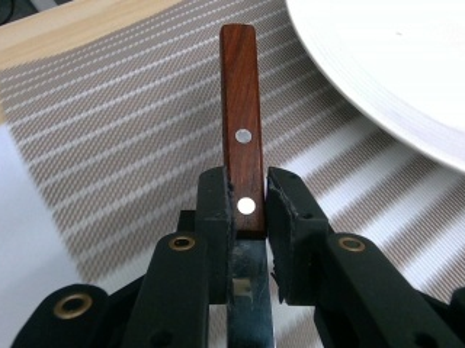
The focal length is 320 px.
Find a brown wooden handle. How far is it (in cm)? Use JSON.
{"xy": [237, 35], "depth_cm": 12.1}
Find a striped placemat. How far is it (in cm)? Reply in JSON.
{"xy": [111, 105], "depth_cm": 16.2}
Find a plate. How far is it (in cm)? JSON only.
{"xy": [423, 60], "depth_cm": 18.7}
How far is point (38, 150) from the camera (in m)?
0.148
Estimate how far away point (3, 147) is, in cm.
14.8
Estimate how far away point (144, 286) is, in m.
0.057
